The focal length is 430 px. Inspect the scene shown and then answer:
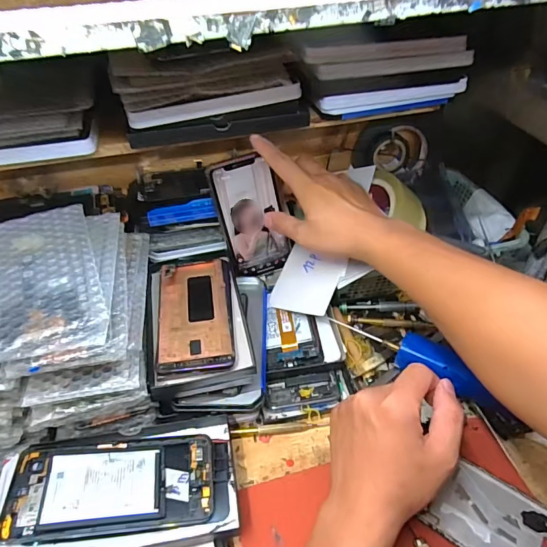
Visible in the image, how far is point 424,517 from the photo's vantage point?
1.194ft

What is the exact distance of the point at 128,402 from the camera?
1.235 feet

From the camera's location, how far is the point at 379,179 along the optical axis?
0.533 metres

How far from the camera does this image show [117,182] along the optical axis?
531 millimetres

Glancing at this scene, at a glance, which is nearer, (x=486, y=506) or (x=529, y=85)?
(x=486, y=506)

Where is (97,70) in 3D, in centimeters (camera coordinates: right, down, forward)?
(-17.0, -19.7, 41.7)

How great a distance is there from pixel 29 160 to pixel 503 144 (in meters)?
0.777

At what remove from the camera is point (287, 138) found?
57.0cm

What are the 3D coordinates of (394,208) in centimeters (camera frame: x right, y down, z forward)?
(14.2, -7.6, 50.3)

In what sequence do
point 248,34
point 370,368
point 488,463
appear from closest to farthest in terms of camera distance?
1. point 248,34
2. point 488,463
3. point 370,368

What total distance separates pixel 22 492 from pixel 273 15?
394 millimetres

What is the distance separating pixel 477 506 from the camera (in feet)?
1.209

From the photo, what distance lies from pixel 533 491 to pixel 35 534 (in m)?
0.420

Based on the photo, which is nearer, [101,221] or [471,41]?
[101,221]

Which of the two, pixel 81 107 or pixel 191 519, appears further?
pixel 81 107

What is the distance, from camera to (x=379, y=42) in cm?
45.4

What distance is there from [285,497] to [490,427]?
214 millimetres

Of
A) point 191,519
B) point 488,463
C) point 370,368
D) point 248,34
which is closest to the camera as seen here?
point 248,34

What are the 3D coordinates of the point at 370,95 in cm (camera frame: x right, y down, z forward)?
(11.0, -20.2, 48.7)

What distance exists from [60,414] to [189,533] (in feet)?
0.477

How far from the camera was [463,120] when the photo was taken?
2.808 ft

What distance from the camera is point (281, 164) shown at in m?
0.445

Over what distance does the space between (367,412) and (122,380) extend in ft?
0.655
